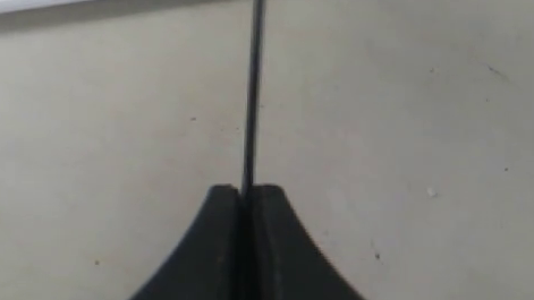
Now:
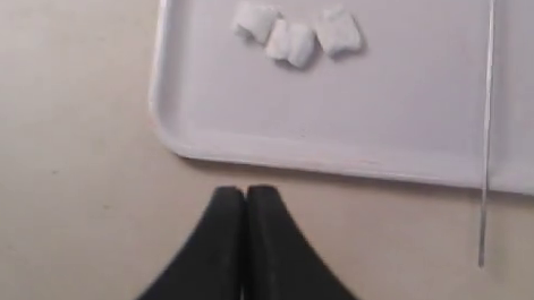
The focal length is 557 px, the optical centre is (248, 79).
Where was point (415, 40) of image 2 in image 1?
out of view
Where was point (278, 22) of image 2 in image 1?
out of view
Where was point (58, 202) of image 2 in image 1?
out of view
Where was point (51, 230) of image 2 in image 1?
out of view
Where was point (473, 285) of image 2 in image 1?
[376, 73]
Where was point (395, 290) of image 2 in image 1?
[284, 107]
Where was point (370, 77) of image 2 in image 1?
out of view
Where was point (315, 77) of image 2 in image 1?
out of view
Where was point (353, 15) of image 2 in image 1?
out of view
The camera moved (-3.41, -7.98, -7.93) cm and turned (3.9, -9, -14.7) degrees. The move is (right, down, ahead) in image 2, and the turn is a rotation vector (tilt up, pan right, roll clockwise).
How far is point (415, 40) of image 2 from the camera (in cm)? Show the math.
Match in image 1: out of view, so can't triangulate
Depth by eye: about 34.3 cm
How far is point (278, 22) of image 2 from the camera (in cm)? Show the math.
Match in image 1: out of view, so can't triangulate
Depth by eye: about 34.7 cm
